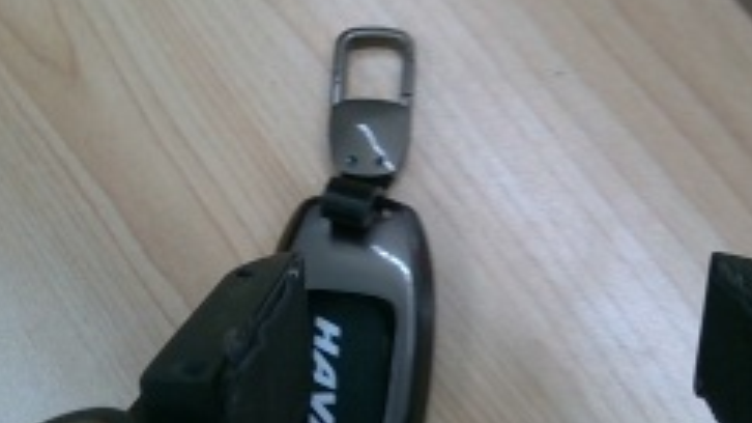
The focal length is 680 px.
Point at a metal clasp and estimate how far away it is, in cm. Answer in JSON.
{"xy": [368, 119], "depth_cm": 17.1}
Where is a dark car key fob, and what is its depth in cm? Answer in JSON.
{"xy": [352, 234], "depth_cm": 15.4}
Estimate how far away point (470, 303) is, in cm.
17.1
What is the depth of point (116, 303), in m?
0.171
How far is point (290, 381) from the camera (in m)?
0.089
